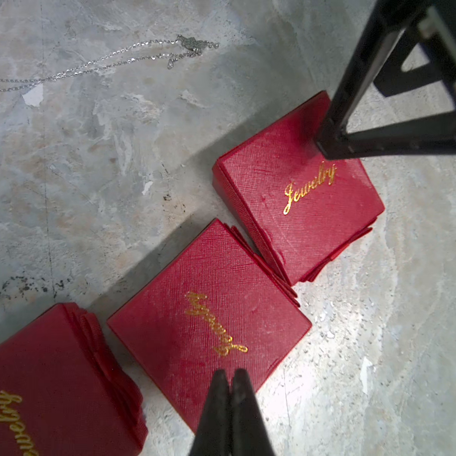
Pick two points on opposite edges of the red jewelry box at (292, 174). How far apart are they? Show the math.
Actual span ≈ 8.9 cm
Edge pixels: (263, 130), (342, 250)
Span in pixels = √((342 − 263)² + (250 − 130)²) = 144 px
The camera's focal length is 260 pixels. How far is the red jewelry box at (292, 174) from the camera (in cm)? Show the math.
Depth = focal length × actual span / span in pixels = 260 × 8.9 / 144 = 16.1 cm
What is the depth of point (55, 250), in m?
0.178
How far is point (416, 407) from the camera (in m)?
0.182
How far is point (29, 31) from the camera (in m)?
0.210
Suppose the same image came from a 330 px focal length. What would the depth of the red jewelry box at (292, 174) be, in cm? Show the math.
Depth = focal length × actual span / span in pixels = 330 × 8.9 / 144 = 20.4 cm
